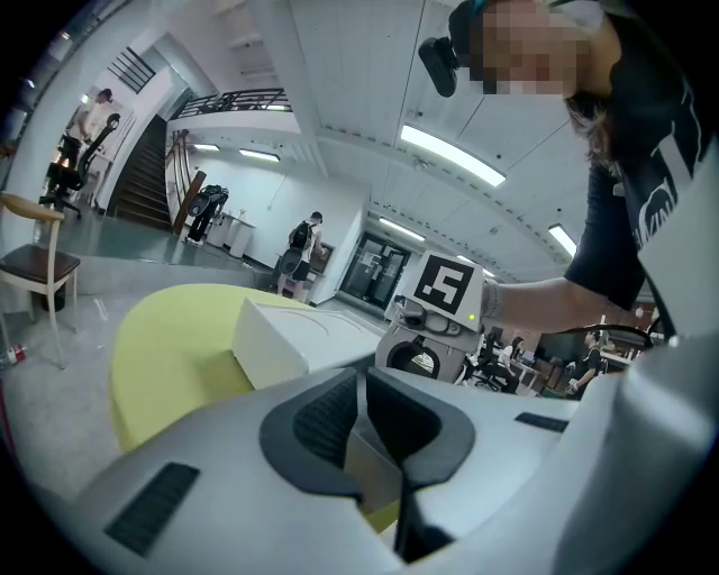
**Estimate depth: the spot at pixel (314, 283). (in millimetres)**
The depth is 3355 millimetres.

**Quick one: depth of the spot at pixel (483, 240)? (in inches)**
Roughly 132.6 inches from the viewpoint.

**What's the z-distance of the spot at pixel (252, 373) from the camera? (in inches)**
6.4 inches, roughly.

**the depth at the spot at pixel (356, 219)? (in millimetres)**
It's about 3557 millimetres away.

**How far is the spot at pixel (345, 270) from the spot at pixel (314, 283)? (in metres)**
Looks like 1.595 metres.

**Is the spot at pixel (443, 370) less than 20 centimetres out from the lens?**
yes

